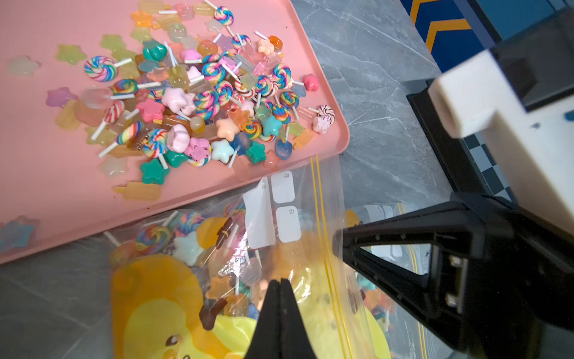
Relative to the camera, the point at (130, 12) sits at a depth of 0.230 m.
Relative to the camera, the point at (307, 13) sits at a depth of 0.340 m.
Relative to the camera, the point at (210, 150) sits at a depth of 0.201 m.
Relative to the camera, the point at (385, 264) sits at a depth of 0.134 m.
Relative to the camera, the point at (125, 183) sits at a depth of 0.180 m.
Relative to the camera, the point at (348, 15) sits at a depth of 0.377 m.
